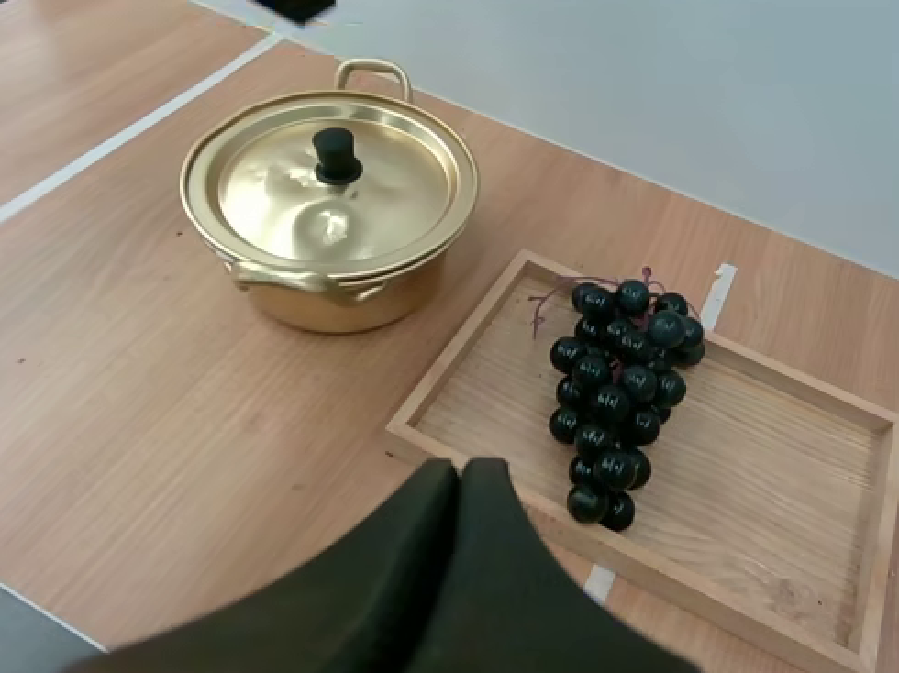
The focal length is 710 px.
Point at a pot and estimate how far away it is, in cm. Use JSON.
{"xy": [329, 279], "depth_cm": 36.8}
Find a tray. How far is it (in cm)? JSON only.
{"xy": [780, 475], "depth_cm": 40.1}
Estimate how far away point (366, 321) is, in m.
0.425
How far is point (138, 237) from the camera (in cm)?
46.8
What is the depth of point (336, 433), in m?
0.392
